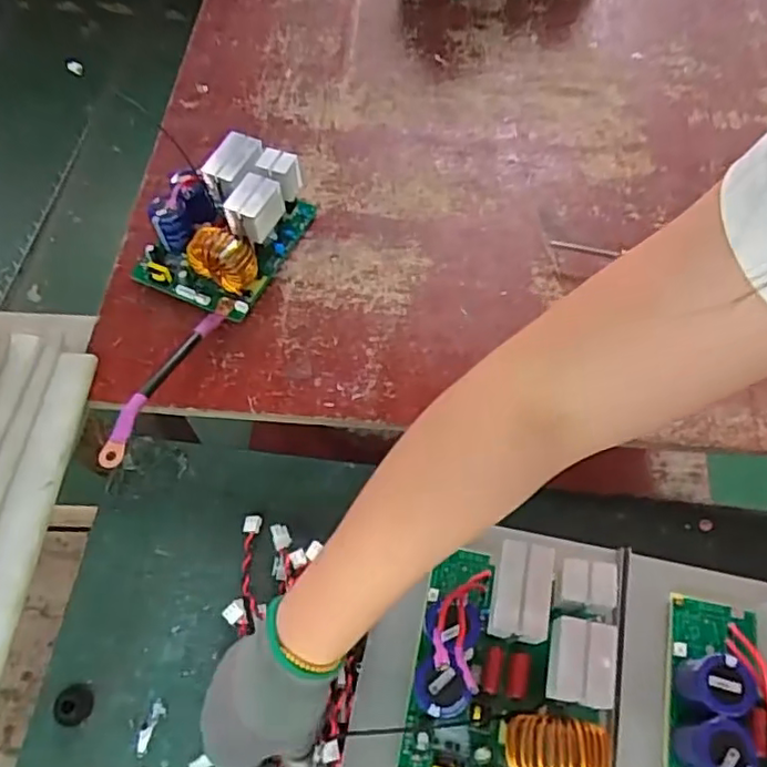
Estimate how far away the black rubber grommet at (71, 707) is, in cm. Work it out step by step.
Edges: (73, 683), (73, 726)
Real span ≈ 3.4 cm
Span in the image = 726 − 683 = 43 px
Focal length ≈ 650 px
Distance = focal length × real span / span in the image = 650 × 3.4 / 43 = 51.4 cm
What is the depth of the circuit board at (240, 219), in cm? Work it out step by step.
Edges: (276, 149), (173, 298)
Real span ≈ 16.7 cm
Span in the image = √((276 − 173)² + (298 − 149)²) = 181 px
Distance = focal length × real span / span in the image = 650 × 16.7 / 181 = 60.0 cm
